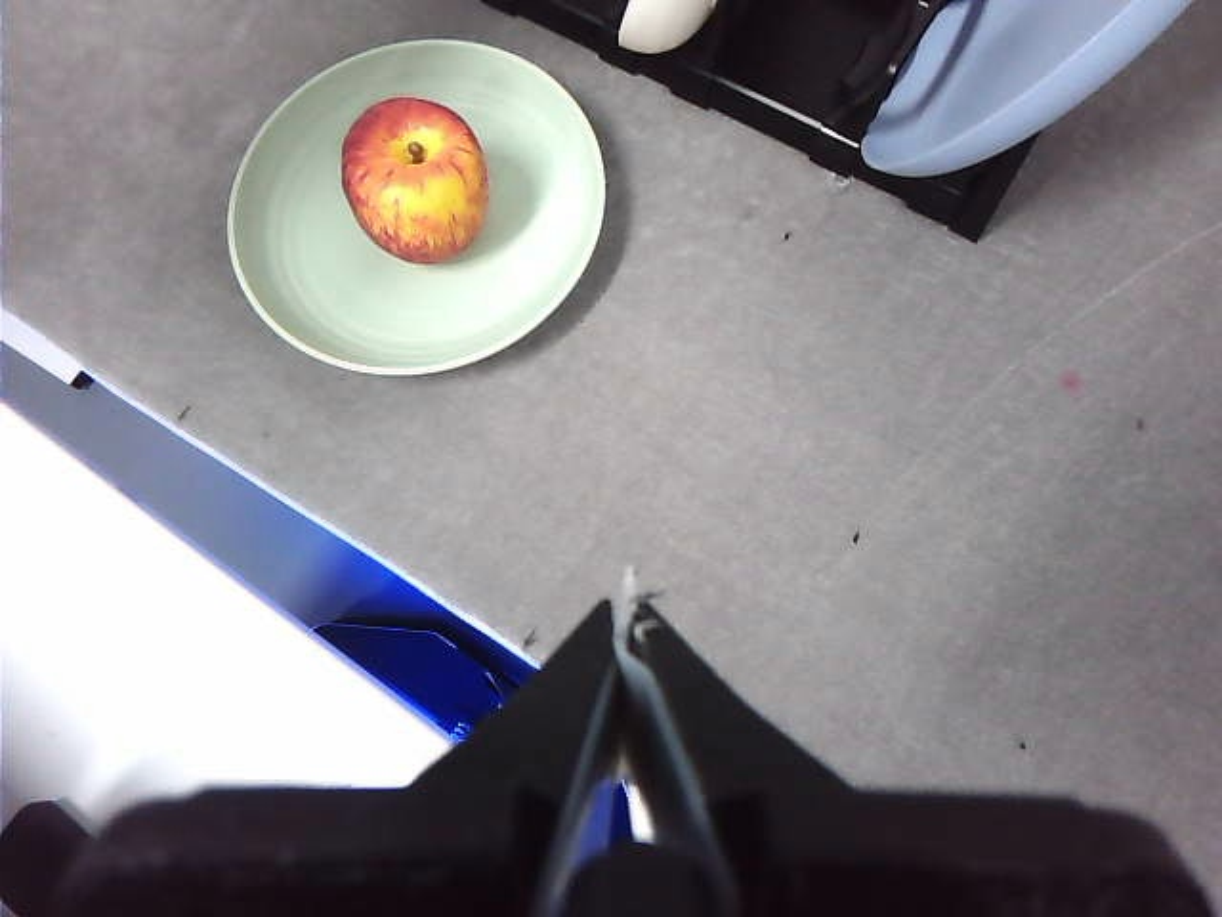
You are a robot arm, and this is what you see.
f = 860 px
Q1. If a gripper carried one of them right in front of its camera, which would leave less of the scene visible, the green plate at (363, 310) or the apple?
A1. The green plate

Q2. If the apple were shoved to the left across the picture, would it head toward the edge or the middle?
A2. The edge

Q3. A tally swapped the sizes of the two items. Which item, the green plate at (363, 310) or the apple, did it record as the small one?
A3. The green plate

